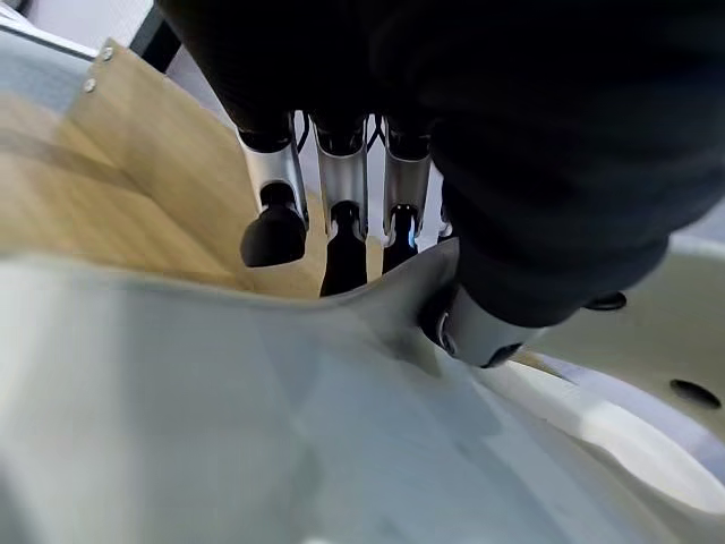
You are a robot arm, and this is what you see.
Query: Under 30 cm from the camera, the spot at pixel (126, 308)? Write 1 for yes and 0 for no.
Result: 1
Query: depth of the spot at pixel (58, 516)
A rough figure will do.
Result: 7 cm
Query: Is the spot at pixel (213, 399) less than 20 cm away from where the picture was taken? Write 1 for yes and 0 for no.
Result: 1
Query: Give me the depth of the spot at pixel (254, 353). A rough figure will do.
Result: 11 cm
